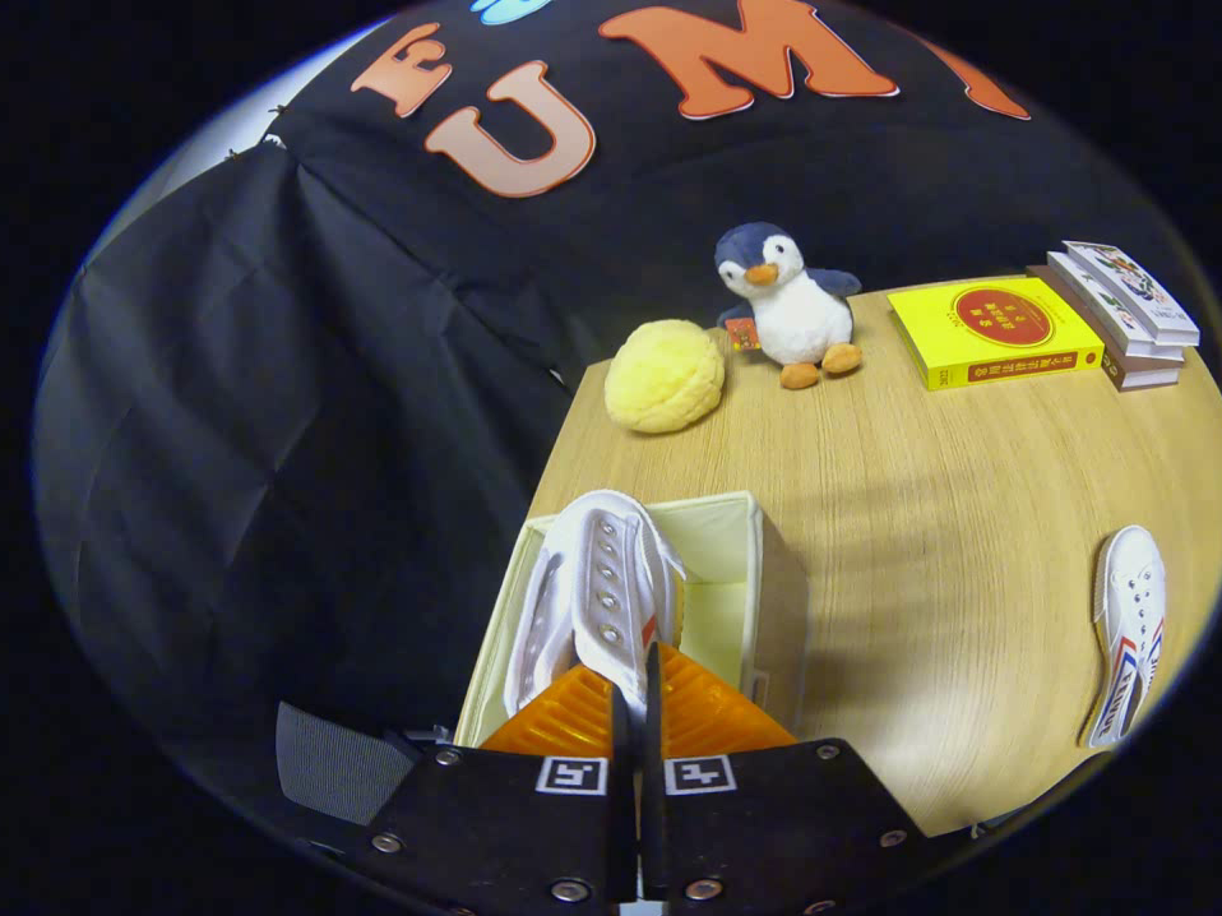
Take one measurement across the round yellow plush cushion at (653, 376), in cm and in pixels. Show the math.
True size ≈ 14.2 cm
Endpoints: (607, 376), (723, 376)
Size in the image = 723 - 607 = 116 px
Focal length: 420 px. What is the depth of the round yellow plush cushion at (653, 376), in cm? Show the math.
Distance from the camera = focal length · true size / size in the image = 420 · 14.2 / 116 = 51.4 cm
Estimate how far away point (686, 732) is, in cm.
8.6
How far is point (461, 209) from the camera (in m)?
0.655
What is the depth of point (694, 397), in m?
0.481
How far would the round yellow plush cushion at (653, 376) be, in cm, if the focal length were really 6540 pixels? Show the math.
Distance from the camera = focal length · true size / size in the image = 6540 · 14.2 / 116 = 800.6 cm
